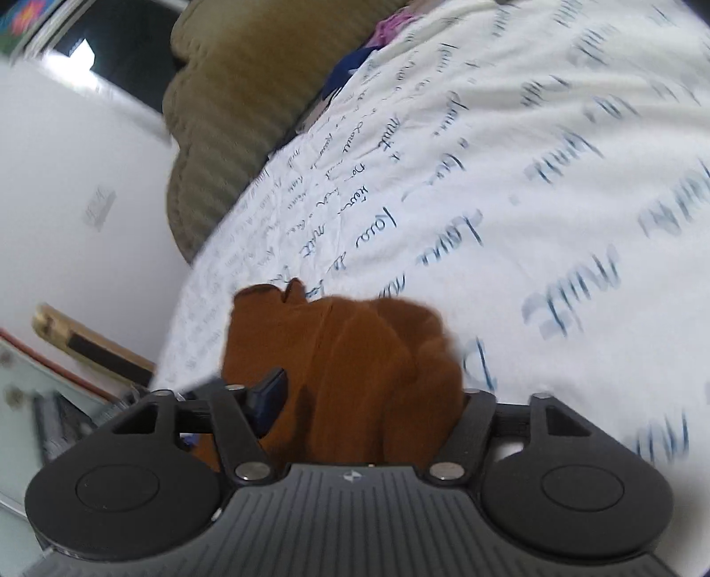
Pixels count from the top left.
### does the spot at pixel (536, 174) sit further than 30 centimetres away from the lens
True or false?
false

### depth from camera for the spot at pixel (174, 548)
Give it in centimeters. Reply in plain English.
The spot at pixel (174, 548) appears at a camera distance of 3.4 centimetres.

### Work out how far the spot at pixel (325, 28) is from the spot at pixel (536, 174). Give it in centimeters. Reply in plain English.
The actual distance between the spot at pixel (325, 28) and the spot at pixel (536, 174) is close to 154.6 centimetres.

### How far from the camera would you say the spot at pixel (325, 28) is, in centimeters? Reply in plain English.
The spot at pixel (325, 28) sits 113.0 centimetres from the camera.

